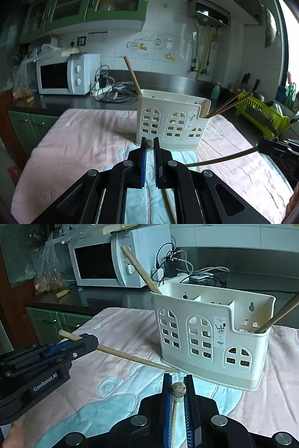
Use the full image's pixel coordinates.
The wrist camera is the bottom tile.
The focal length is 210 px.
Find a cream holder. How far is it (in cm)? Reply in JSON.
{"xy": [209, 335], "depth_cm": 30.4}
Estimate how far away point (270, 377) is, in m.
0.33
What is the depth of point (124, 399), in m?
0.33
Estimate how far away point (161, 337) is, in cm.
37.9
